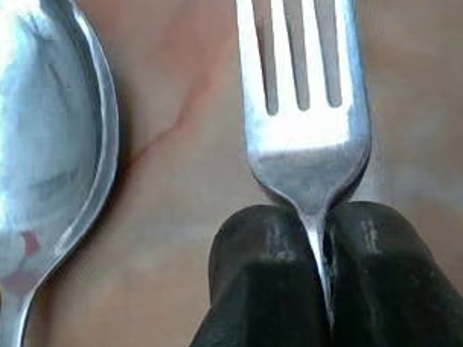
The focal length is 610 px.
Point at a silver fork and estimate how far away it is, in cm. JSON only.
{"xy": [306, 152], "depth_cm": 12.0}
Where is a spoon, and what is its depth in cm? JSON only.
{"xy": [19, 95], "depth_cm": 11.9}
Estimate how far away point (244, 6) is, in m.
0.134
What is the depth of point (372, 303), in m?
0.073
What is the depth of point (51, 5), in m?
0.125
